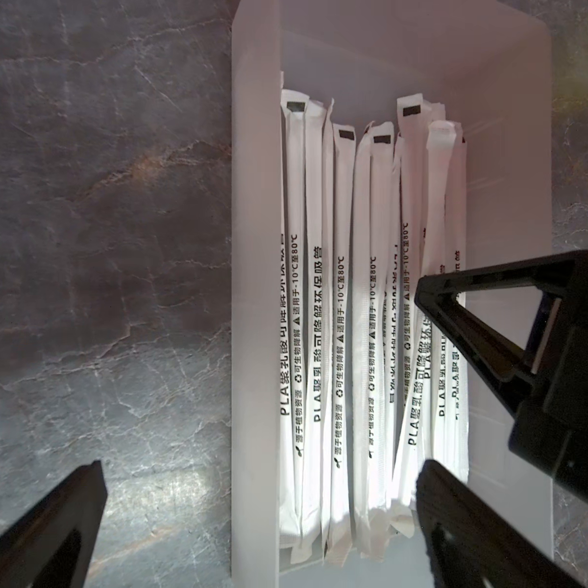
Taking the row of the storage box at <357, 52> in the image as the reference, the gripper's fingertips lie below it.
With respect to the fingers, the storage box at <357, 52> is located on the right.
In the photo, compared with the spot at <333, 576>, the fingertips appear higher.
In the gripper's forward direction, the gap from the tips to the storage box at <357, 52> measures 0.182 m.
